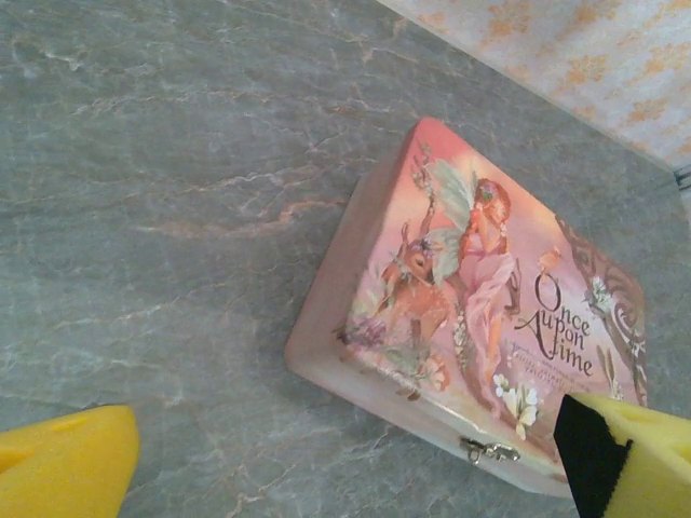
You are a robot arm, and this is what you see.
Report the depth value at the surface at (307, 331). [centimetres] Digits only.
25.1
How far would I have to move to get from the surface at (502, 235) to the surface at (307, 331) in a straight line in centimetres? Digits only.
14.4
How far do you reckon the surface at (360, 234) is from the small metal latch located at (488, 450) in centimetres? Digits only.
14.2
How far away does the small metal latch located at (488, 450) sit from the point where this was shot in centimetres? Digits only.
23.7
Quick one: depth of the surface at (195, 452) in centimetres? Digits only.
23.1
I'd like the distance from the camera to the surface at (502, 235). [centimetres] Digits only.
28.3
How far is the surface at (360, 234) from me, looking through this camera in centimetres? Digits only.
25.4
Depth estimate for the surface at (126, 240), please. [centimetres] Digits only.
24.8
